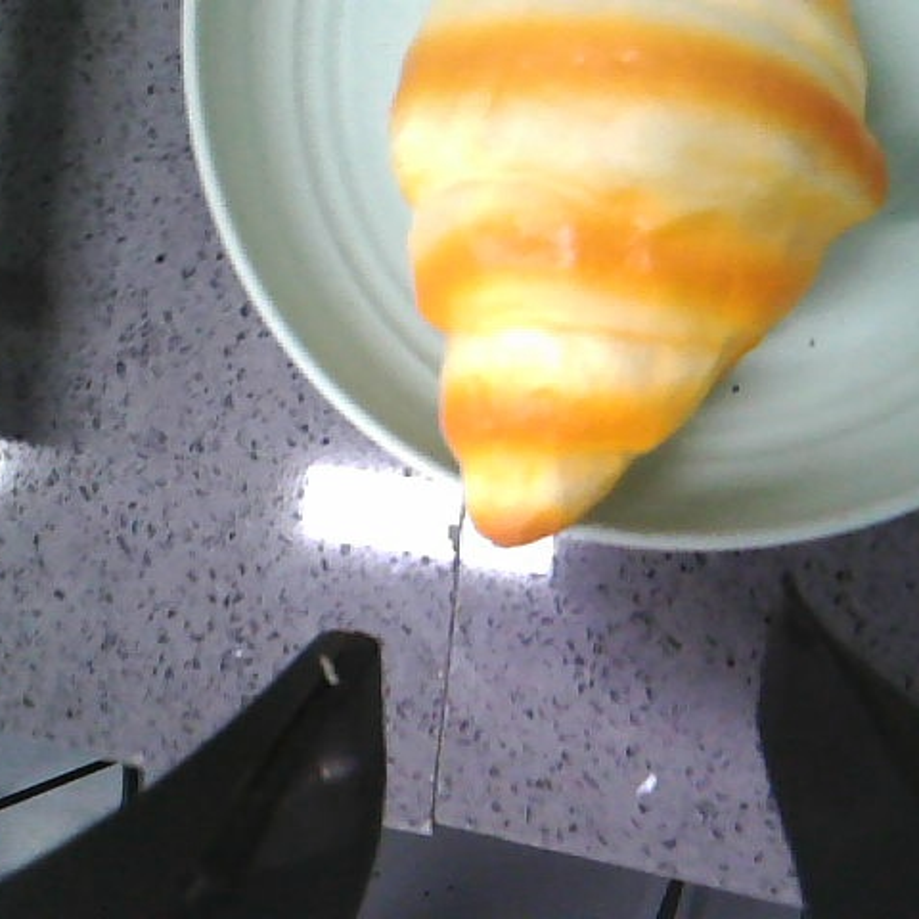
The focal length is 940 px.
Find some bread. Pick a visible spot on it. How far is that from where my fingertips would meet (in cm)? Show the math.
Where the fingertips would meet: pixel (571, 696), depth ≈ 11.7 cm
Bread: pixel (632, 177), depth ≈ 13.7 cm
Ahead = object depth - fingertip depth = 13.7 - 11.7 = 2.0 cm
Right of the fingertips ≈ 0.9 cm
Down from the fingertips ≈ -7.0 cm
Straight-line distance = sqrt(ahead^2 + right^2 + down^2) = sqrt(2.0^2 + 0.9^2 + (-7.0)^2) = 7.3 cm
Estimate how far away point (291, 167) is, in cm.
20.2
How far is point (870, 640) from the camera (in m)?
0.190
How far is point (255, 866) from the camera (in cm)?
7.5
